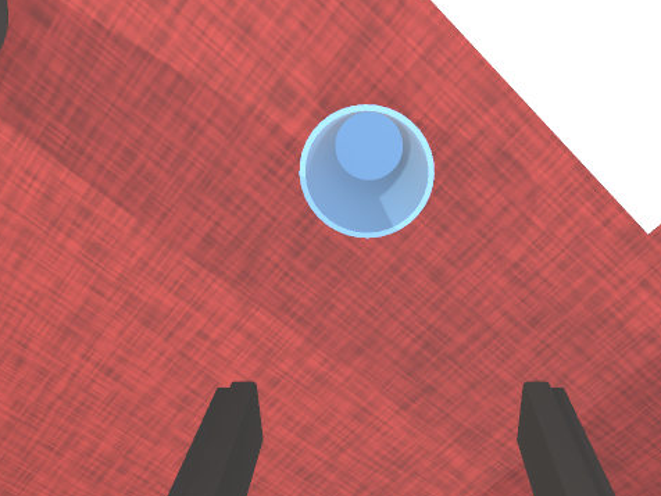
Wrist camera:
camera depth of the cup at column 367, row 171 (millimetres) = 370
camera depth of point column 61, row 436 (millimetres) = 474
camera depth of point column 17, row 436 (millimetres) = 477
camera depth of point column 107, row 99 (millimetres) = 371
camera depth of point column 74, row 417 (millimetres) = 466
